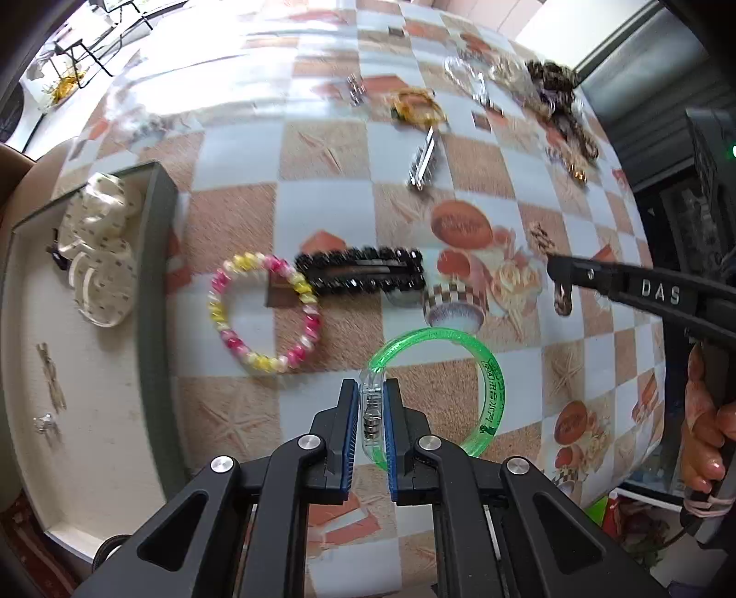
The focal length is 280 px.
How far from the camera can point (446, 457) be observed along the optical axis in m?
0.069

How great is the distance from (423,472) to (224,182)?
20.5 centimetres

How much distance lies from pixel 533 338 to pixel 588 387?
3.85 inches

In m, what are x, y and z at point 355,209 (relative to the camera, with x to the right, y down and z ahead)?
(-0.011, -0.071, 0.182)

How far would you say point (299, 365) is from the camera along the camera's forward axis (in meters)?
0.163

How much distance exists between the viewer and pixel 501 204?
0.692 ft

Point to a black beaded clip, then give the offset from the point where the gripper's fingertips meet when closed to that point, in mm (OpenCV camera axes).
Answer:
(361, 273), offset (-6, -60, 40)

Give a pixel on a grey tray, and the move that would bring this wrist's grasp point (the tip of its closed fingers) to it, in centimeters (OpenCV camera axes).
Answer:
(158, 257), offset (-13.2, -7.0, 0.8)

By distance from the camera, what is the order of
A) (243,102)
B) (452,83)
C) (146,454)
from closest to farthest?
1. (146,454)
2. (243,102)
3. (452,83)

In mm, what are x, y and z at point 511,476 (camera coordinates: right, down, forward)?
(36, 41, 57)

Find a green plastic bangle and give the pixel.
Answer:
[490,382]

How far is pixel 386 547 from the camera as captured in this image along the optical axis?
15.5 centimetres

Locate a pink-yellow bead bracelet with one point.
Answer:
[264, 313]

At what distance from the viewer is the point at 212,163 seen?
165 mm

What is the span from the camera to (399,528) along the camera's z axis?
0.160m

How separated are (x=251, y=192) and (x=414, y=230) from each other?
0.381ft

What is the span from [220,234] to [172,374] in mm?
96

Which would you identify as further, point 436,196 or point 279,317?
point 436,196

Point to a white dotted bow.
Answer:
[99,257]

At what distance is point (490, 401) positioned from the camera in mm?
138

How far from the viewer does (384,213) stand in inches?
7.34

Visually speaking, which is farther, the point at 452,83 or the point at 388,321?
the point at 452,83
